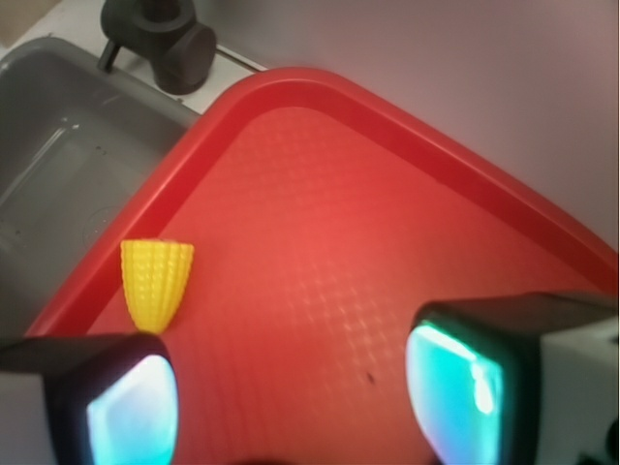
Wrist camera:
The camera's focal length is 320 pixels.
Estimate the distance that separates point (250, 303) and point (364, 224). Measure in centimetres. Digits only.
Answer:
7.3
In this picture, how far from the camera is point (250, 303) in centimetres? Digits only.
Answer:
15.7
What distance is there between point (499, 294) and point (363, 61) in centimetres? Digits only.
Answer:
14.9
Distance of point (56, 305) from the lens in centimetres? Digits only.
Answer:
13.8
